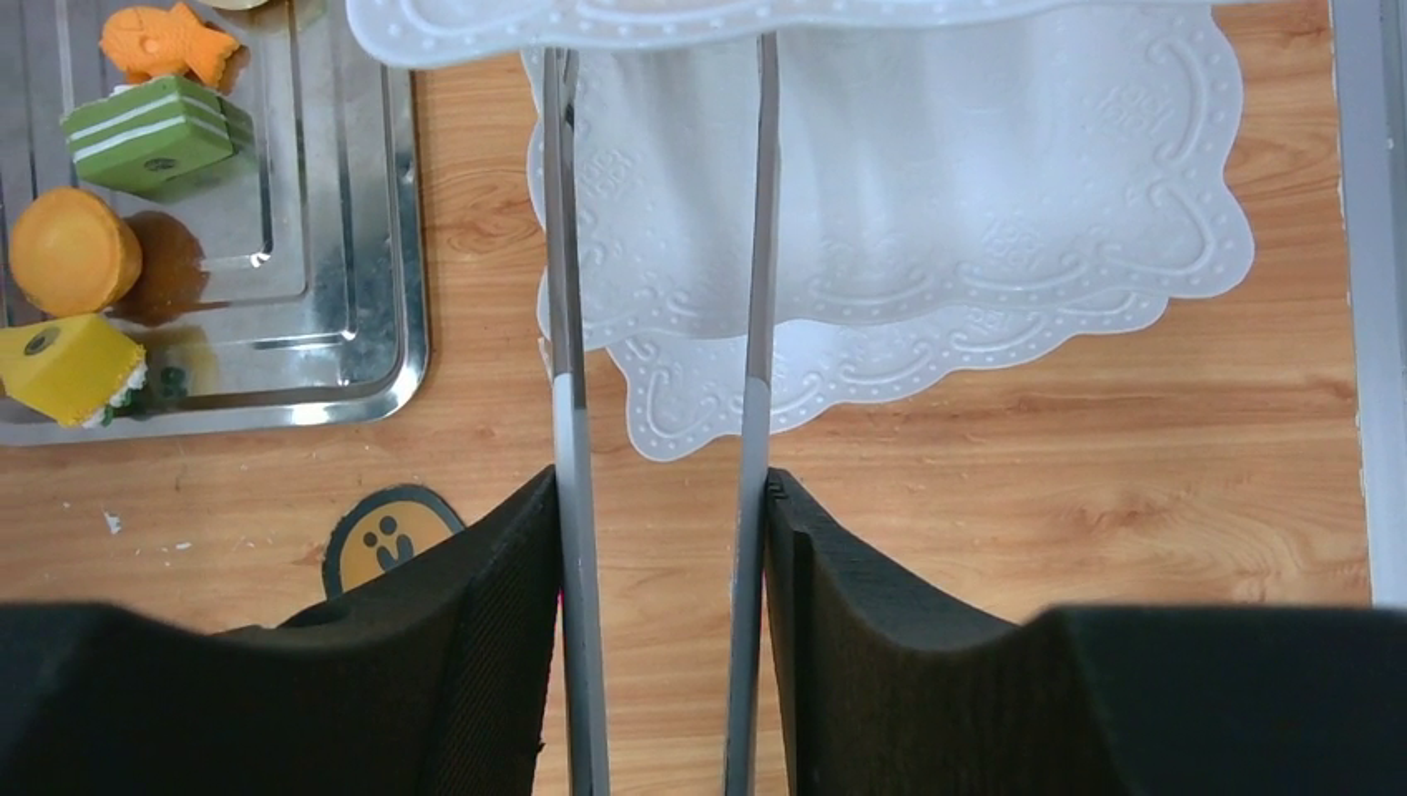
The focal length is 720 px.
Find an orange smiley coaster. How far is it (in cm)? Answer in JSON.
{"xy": [402, 521], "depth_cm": 36.3}
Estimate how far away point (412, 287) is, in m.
0.353
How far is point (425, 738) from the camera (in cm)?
7.0
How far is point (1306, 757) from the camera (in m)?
0.030
